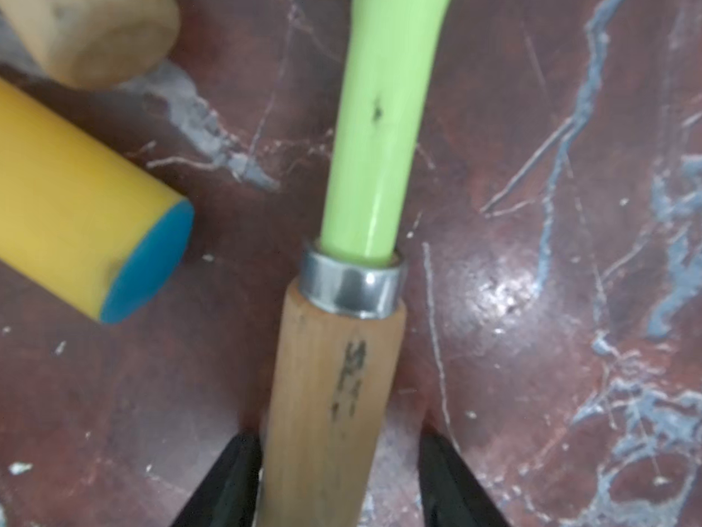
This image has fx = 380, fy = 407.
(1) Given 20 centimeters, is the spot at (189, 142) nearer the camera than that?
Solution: yes
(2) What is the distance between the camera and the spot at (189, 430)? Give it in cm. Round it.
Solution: The depth is 10 centimeters.
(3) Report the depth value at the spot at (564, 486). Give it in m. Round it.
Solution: 0.11 meters.
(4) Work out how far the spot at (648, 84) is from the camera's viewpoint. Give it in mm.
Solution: Somewhere near 77 millimeters.
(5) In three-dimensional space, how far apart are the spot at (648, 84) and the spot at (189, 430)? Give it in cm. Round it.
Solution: My estimate is 13 centimeters.
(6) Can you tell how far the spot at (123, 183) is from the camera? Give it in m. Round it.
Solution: Roughly 0.06 meters from the viewpoint.
